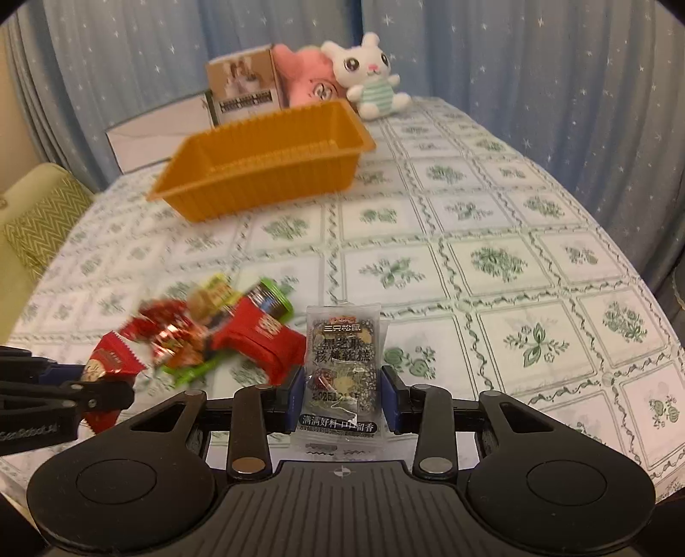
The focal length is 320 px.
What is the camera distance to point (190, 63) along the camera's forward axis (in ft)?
2.32

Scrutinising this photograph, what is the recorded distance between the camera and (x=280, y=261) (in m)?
0.30

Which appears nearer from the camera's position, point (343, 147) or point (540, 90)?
point (343, 147)

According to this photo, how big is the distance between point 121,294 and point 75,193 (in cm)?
113.4

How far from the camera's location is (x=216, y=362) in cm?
23.0

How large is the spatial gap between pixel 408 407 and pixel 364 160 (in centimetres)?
40.5

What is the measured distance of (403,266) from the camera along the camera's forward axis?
27.6 centimetres

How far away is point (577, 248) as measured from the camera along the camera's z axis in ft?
0.87

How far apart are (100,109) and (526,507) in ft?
4.97

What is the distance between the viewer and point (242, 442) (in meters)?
0.07

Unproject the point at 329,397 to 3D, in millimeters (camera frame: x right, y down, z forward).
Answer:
(-5, 43, 132)

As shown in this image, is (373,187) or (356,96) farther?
(356,96)

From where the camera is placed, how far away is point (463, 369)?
20.2 centimetres

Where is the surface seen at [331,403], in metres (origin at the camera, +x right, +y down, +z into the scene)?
(-0.004, 0.045, 0.131)

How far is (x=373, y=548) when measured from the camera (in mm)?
37

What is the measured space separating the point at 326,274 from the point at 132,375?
0.18m

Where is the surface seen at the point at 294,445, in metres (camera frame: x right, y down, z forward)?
(-0.027, 0.083, 0.166)

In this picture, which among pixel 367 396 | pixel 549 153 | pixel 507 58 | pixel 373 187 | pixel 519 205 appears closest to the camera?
pixel 367 396

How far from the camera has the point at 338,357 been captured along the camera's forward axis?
142 mm

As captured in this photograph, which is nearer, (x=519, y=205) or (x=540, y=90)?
(x=519, y=205)

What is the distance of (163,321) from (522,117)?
3.128ft

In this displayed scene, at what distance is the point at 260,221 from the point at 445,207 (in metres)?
0.21

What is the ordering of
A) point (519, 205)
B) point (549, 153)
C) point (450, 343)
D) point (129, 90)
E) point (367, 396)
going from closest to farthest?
1. point (367, 396)
2. point (450, 343)
3. point (519, 205)
4. point (549, 153)
5. point (129, 90)
